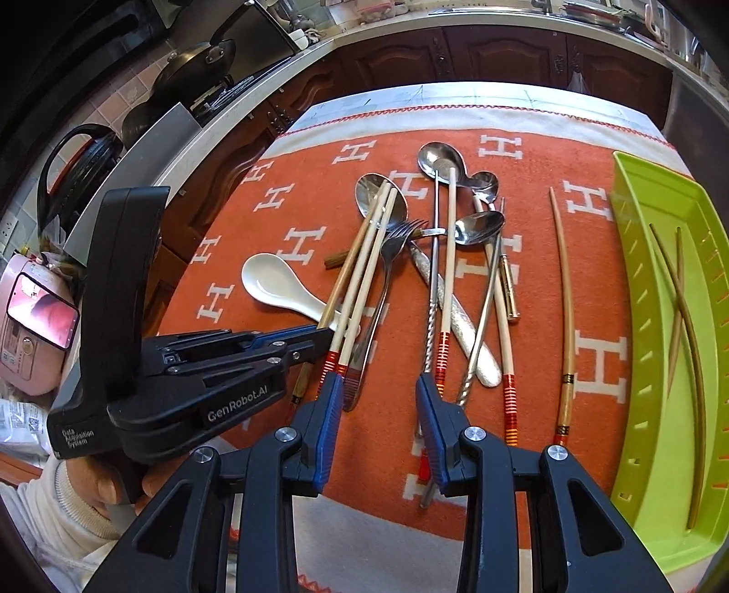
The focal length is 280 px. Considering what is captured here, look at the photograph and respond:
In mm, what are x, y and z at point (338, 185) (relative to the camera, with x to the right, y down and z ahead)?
(-42, -140, 284)

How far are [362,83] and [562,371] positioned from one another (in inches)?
40.40

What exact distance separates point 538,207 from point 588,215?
47 mm

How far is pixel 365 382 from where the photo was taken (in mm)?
182

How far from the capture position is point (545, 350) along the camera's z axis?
152 millimetres

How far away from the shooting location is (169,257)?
0.39m

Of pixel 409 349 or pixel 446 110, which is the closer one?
pixel 409 349

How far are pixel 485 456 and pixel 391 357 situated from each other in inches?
4.67

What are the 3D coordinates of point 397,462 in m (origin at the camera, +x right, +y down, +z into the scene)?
(0.012, 0.091, 0.153)

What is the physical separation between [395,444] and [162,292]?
1.539 ft

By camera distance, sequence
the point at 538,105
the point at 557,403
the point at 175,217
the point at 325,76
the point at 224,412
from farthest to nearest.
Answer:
the point at 325,76
the point at 175,217
the point at 538,105
the point at 557,403
the point at 224,412

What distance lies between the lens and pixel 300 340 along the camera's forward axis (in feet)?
0.56

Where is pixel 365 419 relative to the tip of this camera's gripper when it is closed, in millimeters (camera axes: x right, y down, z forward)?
(-8, 32, 42)

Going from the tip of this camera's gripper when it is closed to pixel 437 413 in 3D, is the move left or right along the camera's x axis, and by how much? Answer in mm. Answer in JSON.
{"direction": "right", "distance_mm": 20}

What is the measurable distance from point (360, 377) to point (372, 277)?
2.77 inches

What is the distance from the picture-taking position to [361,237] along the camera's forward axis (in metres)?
0.21

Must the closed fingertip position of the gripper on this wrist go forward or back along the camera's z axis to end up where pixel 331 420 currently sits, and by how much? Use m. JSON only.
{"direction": "back", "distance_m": 0.035}

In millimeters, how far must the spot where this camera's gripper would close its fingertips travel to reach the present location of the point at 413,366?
52

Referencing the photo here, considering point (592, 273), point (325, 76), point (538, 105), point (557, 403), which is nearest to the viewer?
point (557, 403)

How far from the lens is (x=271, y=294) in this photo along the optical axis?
0.758ft

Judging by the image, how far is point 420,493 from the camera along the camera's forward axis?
140 mm

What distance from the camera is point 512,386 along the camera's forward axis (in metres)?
0.15

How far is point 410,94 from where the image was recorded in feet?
1.19

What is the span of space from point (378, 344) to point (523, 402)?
0.10 meters

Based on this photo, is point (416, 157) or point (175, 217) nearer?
point (416, 157)

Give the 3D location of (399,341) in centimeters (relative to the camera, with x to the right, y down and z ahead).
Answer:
(1.5, 1.9, 18.7)

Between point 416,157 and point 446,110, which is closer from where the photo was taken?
point 416,157
